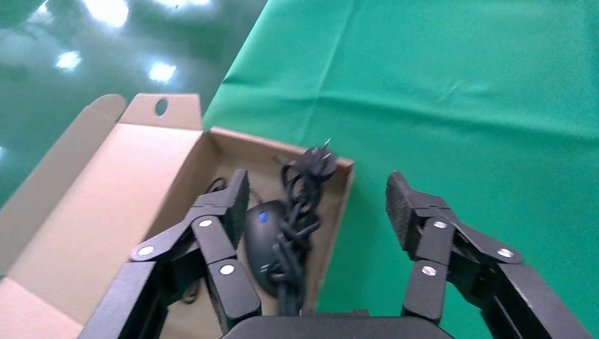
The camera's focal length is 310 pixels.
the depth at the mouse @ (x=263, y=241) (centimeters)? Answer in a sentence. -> The mouse @ (x=263, y=241) appears at a camera distance of 29.4 centimeters.
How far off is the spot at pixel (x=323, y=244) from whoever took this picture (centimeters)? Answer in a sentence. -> From the lens, the spot at pixel (x=323, y=244) is about 31.9 centimeters away.
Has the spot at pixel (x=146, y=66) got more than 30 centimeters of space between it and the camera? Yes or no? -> yes
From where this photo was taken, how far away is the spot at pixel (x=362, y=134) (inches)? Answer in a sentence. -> The spot at pixel (x=362, y=134) lies at roughly 15.2 inches from the camera.
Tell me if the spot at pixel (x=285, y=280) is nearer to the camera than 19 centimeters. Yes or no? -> no
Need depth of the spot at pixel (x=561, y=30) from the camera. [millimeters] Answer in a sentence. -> Relative to the camera, the spot at pixel (x=561, y=30) sits at a depth of 424 millimeters.
